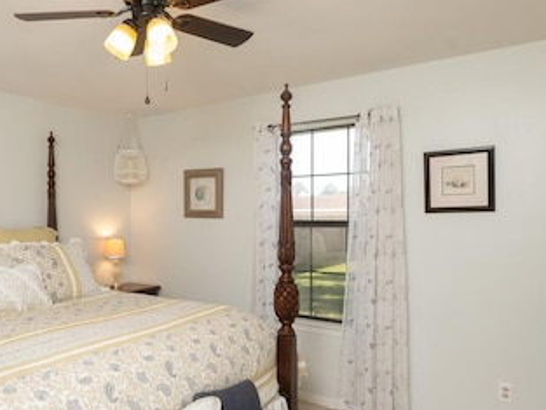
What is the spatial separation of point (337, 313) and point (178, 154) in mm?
1967

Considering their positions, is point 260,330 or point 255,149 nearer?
point 260,330

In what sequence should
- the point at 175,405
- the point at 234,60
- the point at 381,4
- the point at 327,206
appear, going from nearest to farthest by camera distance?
the point at 175,405
the point at 381,4
the point at 234,60
the point at 327,206

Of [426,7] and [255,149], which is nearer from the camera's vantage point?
[426,7]

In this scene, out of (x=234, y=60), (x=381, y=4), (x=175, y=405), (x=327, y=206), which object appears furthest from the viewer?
(x=327, y=206)

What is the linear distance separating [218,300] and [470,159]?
2216 millimetres

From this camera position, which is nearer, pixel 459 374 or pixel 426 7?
pixel 426 7

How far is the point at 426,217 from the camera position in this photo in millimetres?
3277

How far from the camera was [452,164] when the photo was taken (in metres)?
3.19

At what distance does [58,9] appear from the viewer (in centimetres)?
199

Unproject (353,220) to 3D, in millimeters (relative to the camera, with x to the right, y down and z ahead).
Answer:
(543, 118, 3504)

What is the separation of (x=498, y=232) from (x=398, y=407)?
130cm

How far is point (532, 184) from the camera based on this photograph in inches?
119

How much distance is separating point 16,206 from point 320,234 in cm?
243

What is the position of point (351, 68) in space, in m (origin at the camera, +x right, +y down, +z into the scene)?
(0.49, -0.92, 3.30)

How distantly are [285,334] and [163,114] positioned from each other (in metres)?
2.60

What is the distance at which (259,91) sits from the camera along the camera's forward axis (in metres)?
3.73

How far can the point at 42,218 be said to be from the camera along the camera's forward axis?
11.7ft

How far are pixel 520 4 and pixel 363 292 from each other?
1.89 meters

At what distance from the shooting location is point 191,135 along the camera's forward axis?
414 centimetres

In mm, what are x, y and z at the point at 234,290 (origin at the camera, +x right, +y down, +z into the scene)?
(-360, 742, 3952)

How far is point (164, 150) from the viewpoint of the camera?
428 centimetres

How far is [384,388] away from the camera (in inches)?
128
